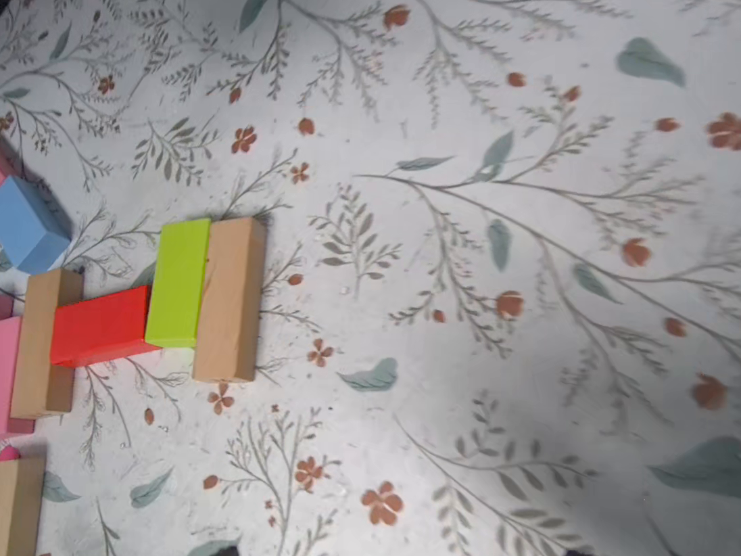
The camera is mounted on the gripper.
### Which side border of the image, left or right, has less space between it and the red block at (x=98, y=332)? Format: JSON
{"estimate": "left"}

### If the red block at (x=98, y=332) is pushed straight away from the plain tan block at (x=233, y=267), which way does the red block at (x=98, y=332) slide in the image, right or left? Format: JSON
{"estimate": "left"}

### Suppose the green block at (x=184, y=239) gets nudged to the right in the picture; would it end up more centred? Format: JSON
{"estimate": "yes"}

